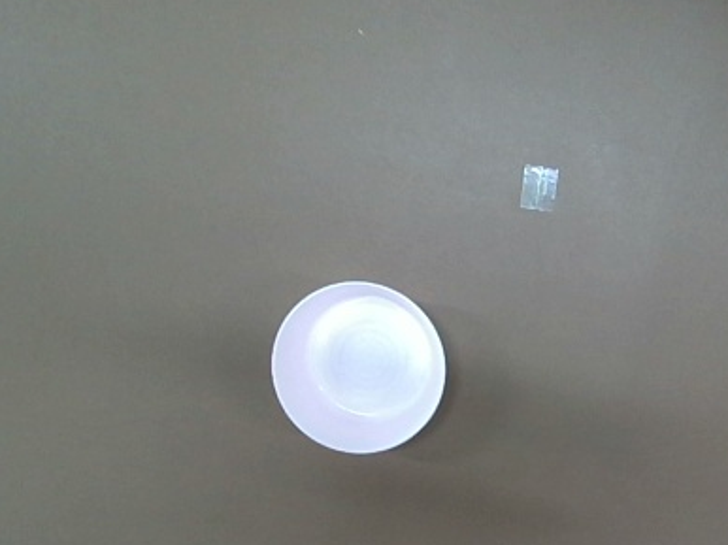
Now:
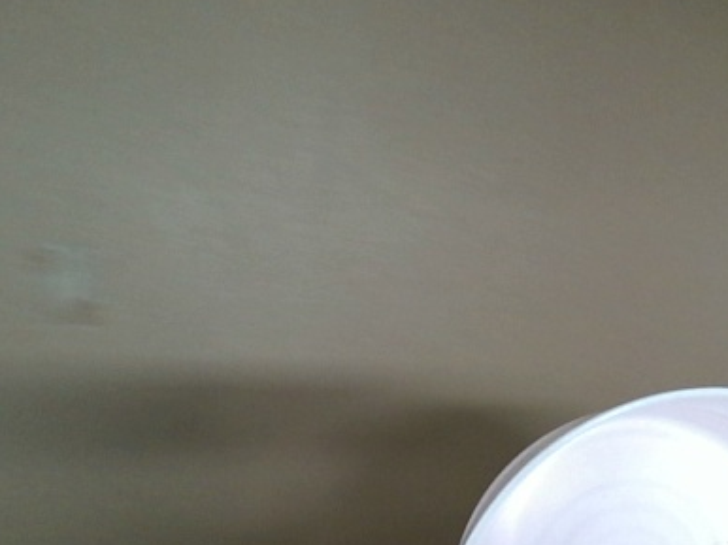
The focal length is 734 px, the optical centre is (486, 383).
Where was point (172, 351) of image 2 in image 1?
[579, 220]
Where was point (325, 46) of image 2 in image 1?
[691, 63]
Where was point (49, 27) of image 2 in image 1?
[556, 45]
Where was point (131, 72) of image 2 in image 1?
[589, 70]
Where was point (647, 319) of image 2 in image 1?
out of view
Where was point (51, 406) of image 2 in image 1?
[516, 238]
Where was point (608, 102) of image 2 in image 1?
out of view
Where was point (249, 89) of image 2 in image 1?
[646, 84]
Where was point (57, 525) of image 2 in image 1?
[506, 299]
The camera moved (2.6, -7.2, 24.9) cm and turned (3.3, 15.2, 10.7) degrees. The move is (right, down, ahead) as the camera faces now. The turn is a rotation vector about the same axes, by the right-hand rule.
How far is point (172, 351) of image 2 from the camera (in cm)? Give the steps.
Match in image 1: (579, 220)
Lens distortion: small
With the camera's turn undone = (579, 220) rotated by (-3.3, -15.2, -10.7) degrees = (356, 267)
Shift in x = 356 - 172 = 184 px
Pixels from centre = 356 - 486 = -130 px
Depth = (focal length * move right - pixels from centre * move ahead) / shift = (734 * 2.6 - (-130) * 24.9) / 184 = (1908.4 - (-3237)) / 184 = 5145.4 / 184 = 28.0 cm
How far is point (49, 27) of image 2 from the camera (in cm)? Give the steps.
Match in image 1: (556, 45)
Lens distortion: small
With the camera's turn undone = (556, 45) rotated by (-3.3, -15.2, -10.7) degrees = (301, 100)
Shift in x = 301 - 49 = 252 px
Pixels from centre = 301 - 486 = -185 px
Depth = (focal length * move right - pixels from centre * move ahead) / shift = (734 * 2.6 - (-185) * 24.9) / 252 = (1908.4 - (-4606.5)) / 252 = 6514.9 / 252 = 25.9 cm
